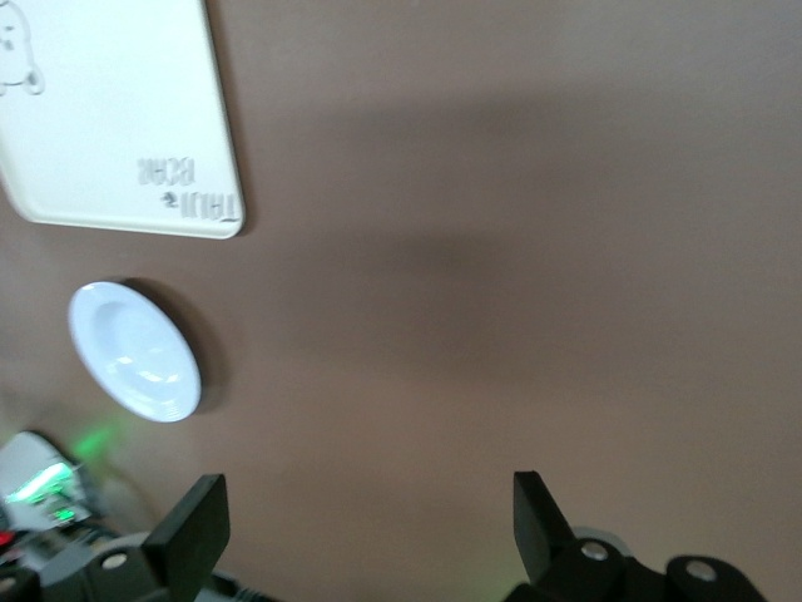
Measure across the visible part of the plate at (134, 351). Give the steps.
Actual size ≈ 22.3 cm
Edge pixels: (75, 293), (193, 411)
Size in pixels = √((193 − 75)² + (411 − 293)²) = 167 px
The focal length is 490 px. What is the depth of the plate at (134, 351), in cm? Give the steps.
Distance from the camera = focal length × actual size / size in pixels = 490 × 22.3 / 167 = 65.4 cm
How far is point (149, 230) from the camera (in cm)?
58.2
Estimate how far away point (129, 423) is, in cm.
81.1
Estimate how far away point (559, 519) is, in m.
0.119
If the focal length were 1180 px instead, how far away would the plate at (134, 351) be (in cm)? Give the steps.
Distance from the camera = focal length × actual size / size in pixels = 1180 × 22.3 / 167 = 157.6 cm
